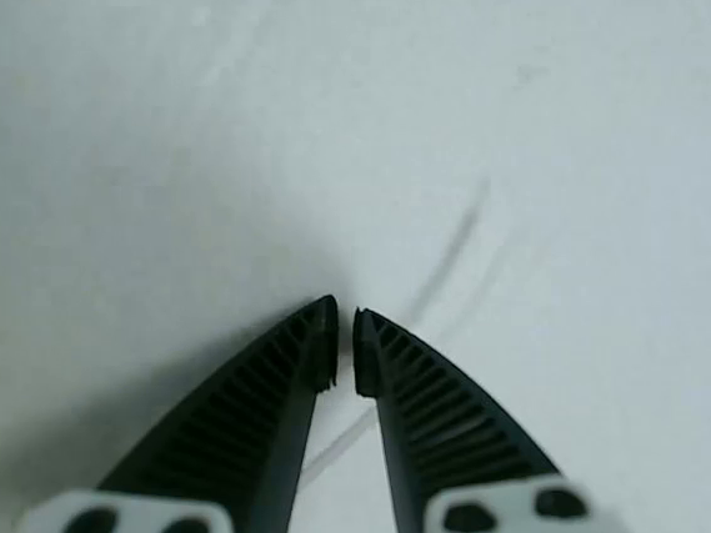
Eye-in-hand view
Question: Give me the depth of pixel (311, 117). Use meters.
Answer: about 0.125 m

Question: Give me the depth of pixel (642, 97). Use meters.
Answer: about 0.167 m

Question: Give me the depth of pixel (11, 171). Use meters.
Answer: about 0.102 m

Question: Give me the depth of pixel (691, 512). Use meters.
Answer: about 0.202 m

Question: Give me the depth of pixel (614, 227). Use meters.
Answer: about 0.168 m

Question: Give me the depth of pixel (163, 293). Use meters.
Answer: about 0.114 m

